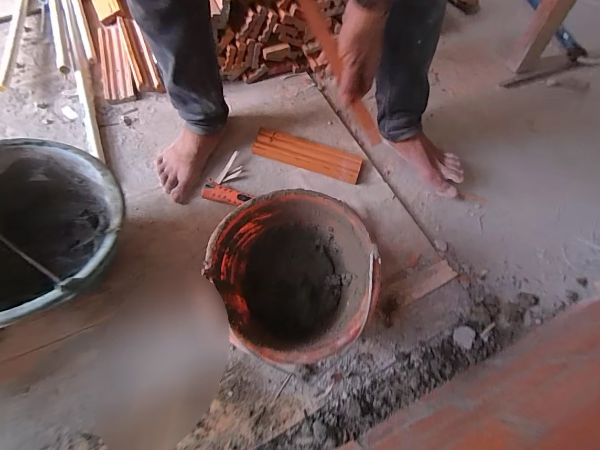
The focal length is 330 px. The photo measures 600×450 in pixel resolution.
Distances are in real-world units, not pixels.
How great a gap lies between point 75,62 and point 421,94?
75.5cm

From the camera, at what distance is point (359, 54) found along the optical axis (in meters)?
0.427

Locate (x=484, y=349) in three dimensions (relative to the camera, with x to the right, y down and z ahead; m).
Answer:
(0.324, 0.217, 0.581)

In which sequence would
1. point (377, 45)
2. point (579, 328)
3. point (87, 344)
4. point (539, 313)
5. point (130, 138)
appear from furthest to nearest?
point (130, 138) → point (539, 313) → point (87, 344) → point (579, 328) → point (377, 45)

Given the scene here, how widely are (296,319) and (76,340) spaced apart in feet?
1.219

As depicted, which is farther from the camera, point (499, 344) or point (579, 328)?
point (499, 344)

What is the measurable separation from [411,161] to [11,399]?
83.8 centimetres

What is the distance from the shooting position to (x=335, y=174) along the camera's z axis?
2.279 ft

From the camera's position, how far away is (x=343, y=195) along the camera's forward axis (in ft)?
2.234

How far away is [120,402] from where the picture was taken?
0.526 metres

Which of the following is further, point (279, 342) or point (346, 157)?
point (346, 157)

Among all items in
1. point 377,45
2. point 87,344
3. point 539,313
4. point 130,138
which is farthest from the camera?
point 130,138

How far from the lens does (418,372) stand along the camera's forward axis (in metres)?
0.570

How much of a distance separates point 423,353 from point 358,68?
0.474 meters

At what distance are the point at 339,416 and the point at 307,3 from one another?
772 mm

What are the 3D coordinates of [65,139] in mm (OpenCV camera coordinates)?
(-499, -182, 706)

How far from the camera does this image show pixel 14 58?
29.73 inches

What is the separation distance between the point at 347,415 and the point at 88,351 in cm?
44.1

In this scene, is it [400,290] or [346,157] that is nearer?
[400,290]

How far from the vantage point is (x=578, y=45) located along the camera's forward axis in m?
0.885

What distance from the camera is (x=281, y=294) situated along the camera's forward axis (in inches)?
22.90

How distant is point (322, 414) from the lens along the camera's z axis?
21.05 inches

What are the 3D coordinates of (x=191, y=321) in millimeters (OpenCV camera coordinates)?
(-193, 173, 592)
